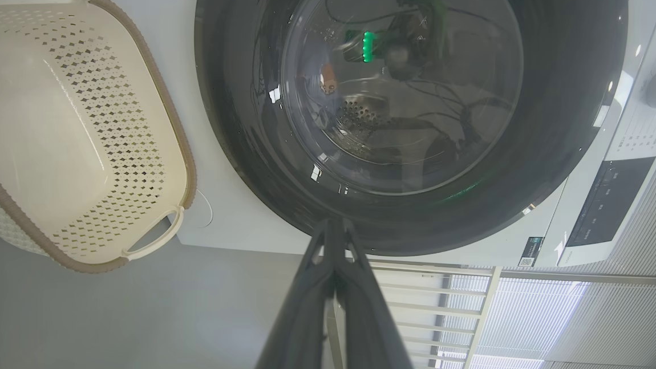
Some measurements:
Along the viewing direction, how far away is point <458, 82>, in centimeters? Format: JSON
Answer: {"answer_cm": 33.4}
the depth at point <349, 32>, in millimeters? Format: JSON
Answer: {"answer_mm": 338}
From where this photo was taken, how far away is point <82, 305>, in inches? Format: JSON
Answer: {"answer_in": 16.5}
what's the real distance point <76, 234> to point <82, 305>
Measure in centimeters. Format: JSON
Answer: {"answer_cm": 12.6}
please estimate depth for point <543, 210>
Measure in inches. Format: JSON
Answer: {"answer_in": 14.5}
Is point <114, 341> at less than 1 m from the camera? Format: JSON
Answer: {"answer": true}
